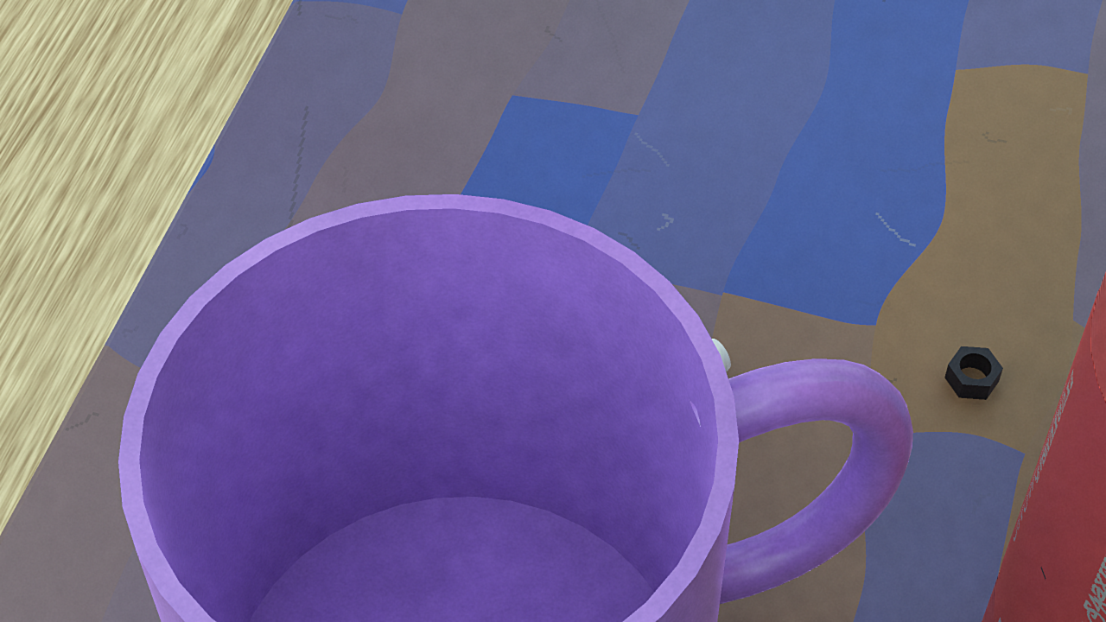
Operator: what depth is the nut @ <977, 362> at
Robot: 39.9 cm
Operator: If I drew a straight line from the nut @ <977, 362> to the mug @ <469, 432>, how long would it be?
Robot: 11.1 cm
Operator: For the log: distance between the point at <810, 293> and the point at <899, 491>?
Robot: 5.1 cm
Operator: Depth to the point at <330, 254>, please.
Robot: 31.2 cm
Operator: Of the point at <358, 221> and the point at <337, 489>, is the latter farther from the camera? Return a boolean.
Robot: true
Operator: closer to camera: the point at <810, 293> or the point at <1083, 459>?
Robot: the point at <1083, 459>
